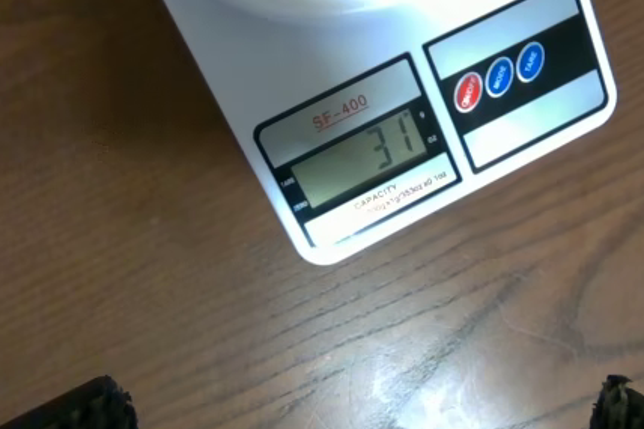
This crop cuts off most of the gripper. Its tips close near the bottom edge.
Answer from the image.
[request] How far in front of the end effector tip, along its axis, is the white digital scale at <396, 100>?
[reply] 12.3 cm
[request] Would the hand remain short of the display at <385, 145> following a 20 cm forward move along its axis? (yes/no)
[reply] No
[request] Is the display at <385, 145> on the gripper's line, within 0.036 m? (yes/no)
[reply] Yes
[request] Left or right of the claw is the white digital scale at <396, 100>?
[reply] Right
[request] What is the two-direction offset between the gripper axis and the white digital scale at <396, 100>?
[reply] 1.1 cm right, 3.8 cm up
